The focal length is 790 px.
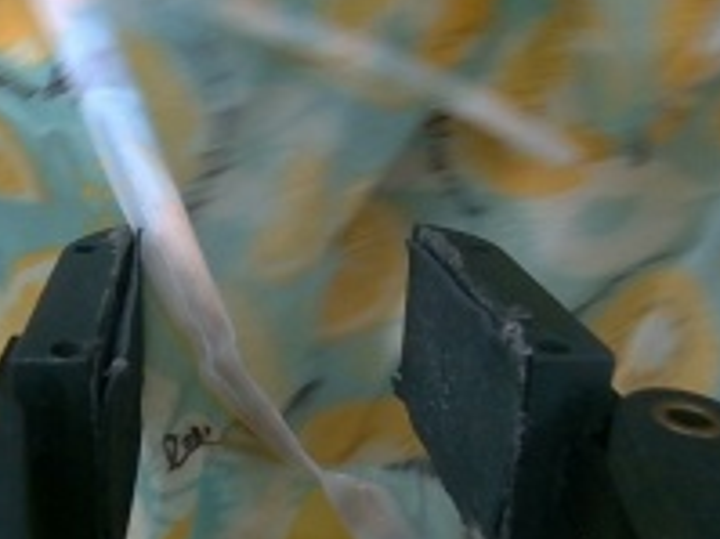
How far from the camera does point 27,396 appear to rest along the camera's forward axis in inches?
2.63

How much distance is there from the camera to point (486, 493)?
83 mm

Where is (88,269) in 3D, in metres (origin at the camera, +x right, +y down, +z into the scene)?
(-0.031, 0.000, 0.085)

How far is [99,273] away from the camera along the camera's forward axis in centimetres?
8.5

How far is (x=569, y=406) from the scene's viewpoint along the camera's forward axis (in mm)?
76

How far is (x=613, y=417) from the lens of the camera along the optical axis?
7.6cm

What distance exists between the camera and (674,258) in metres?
0.232

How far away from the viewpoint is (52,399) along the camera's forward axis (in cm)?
6.7

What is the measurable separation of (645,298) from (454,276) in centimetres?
15.6

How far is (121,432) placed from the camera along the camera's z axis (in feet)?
0.247

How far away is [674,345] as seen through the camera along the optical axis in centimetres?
23.2

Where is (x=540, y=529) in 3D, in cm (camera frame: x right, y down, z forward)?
(1.6, 2.4, 7.9)

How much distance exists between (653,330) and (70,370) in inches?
7.69

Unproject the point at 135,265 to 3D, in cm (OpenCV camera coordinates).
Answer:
(-2.8, 0.0, 9.5)
